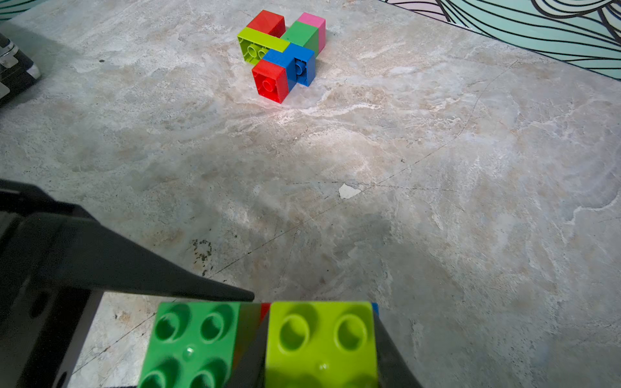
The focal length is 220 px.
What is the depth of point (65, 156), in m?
0.228
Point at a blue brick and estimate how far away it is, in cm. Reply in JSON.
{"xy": [283, 59], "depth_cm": 24.5}
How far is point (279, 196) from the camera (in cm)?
21.3
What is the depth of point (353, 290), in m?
0.179
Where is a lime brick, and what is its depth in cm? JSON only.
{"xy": [257, 42], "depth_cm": 25.9}
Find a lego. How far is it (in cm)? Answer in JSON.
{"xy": [320, 352], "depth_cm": 6.0}
